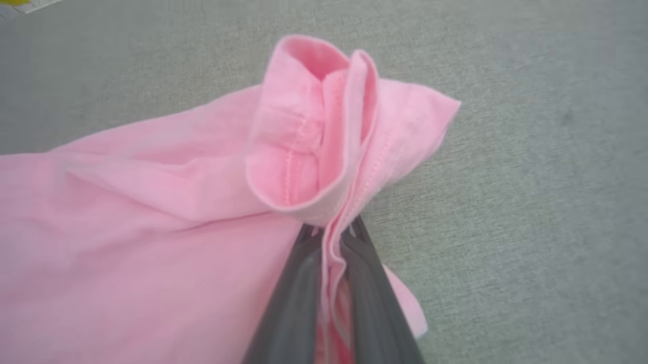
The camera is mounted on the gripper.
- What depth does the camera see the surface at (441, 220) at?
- approximately 128 mm
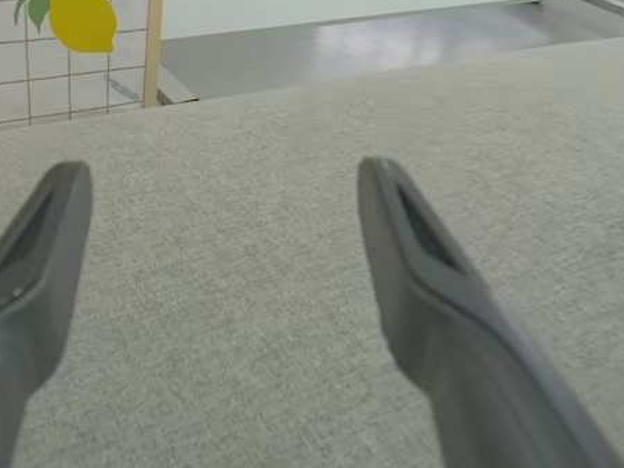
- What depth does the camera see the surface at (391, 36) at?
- approximately 1238 mm
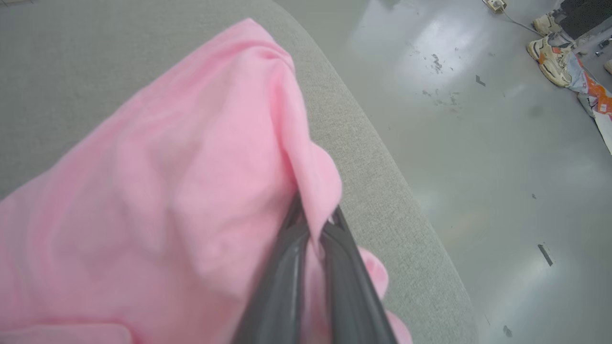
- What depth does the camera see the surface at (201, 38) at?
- approximately 230 mm
